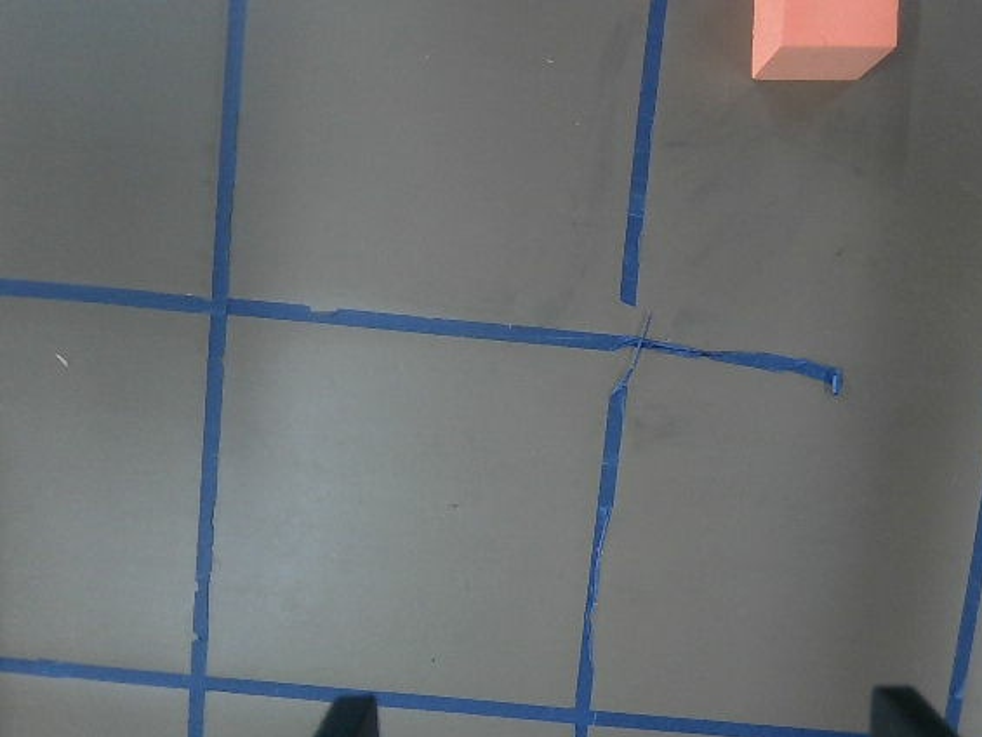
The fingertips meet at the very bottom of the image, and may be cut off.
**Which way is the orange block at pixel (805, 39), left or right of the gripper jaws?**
right

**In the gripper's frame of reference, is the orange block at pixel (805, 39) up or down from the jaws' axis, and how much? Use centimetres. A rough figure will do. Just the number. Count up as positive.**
23

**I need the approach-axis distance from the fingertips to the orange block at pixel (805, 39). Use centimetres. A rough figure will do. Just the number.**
28

